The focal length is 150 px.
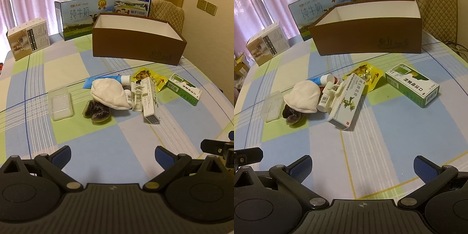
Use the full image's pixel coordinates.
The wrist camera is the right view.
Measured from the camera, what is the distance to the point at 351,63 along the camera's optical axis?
0.447 meters

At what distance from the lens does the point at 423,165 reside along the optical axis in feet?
0.337

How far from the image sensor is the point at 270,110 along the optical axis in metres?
0.422

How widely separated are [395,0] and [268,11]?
4.385ft

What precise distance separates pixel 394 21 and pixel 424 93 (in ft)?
0.714

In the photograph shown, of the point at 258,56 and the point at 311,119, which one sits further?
the point at 258,56

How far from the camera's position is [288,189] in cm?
6.7

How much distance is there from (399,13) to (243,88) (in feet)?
2.428

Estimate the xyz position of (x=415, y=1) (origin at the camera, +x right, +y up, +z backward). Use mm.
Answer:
(233, 439, -428)

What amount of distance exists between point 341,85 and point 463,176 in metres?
0.293

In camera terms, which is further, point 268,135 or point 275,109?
point 275,109

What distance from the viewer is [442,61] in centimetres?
36.3

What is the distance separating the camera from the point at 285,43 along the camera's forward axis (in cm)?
62.3

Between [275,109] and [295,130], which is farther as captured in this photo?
[275,109]

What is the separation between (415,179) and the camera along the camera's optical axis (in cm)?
22.3

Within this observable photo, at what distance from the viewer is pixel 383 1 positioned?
0.484 m

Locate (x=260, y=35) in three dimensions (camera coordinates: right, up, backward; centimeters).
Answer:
(-42.6, 37.5, -55.5)
